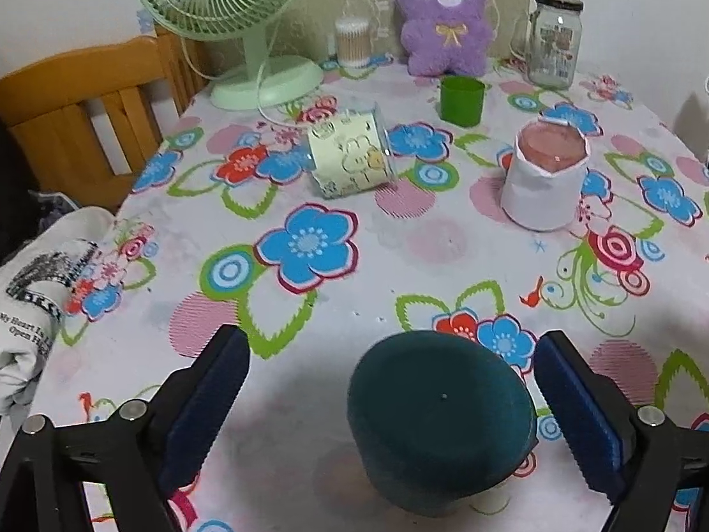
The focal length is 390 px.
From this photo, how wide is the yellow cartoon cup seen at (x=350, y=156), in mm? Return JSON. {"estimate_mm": 64}
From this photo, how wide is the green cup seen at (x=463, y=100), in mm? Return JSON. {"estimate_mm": 50}
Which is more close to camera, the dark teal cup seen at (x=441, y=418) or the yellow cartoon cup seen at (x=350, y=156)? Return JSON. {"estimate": "dark teal cup"}
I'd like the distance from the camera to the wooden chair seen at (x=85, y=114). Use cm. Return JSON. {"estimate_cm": 60.3}
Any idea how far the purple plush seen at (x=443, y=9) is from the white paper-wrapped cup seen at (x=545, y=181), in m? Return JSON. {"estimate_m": 0.352}
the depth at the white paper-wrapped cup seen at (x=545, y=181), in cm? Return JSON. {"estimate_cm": 27.3}
